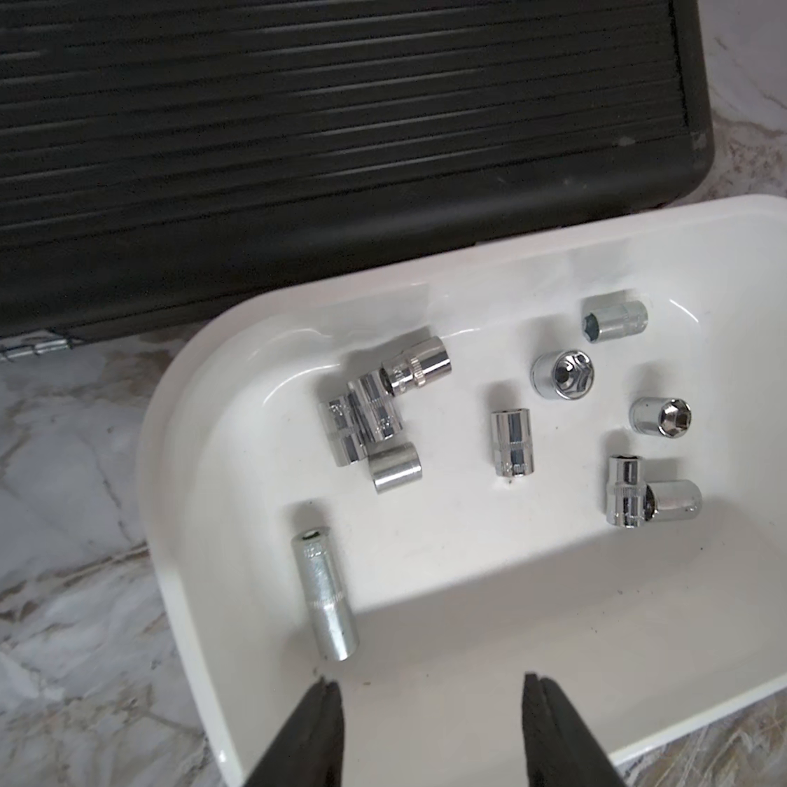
Operator: How far apart sideways are the gripper tips and the storage box at column 165, row 467, and in what direction, in inches? Just the number. Use signs: + is right.
Robot: -2.8
Operator: Is the storage box at column 165, row 467 beyond where the jaws end up after a 4 in advance along their pointing direction?
Robot: no
Operator: What lateral and vertical jog brings the TCP onto the line toward the black ribbed case at column 207, row 145, in inches? Just the number. Positive means right and up.
Robot: [-2.3, 3.8]
Operator: Looking at this wrist-camera photo, should the end effector go up or down to be pointed right at the storage box at column 165, row 467?
Robot: up
